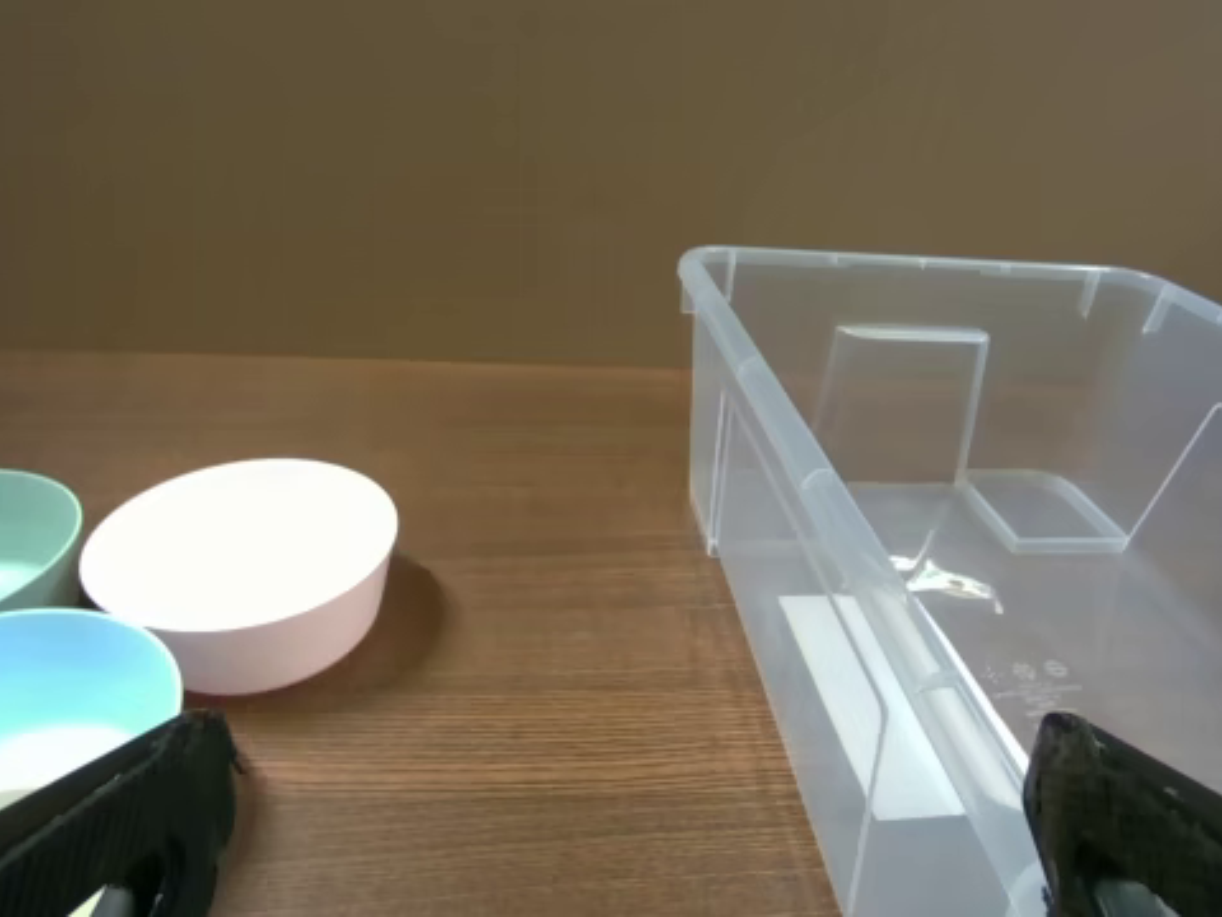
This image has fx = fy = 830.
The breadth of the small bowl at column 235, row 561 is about 0.113 m.
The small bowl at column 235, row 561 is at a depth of 0.385 m.
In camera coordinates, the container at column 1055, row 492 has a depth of 0.501 m.
